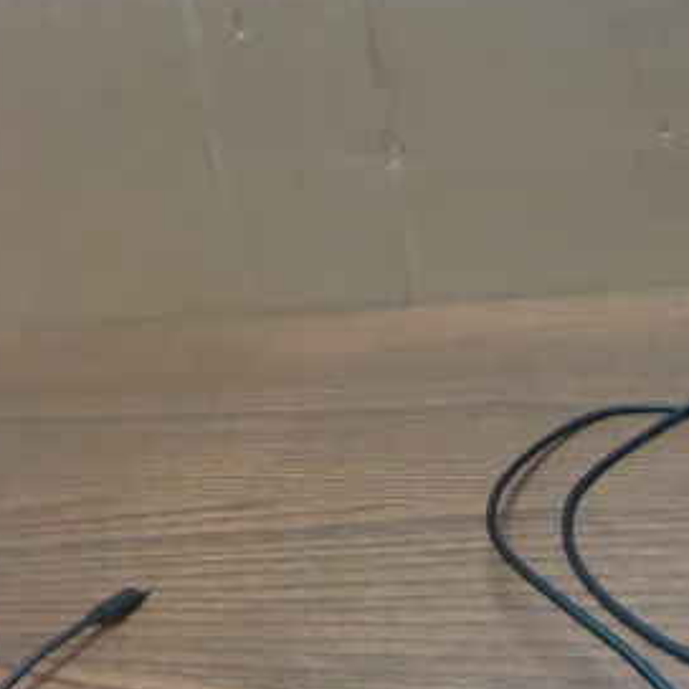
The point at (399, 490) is 0.0 inches above the table.
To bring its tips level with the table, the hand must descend 7.3 inches.
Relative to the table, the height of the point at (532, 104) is 5.6 inches.
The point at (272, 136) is 5.6 inches above the table.
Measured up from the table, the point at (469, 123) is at 5.3 inches.
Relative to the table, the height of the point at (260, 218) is 3.1 inches.
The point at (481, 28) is 7.7 inches above the table.
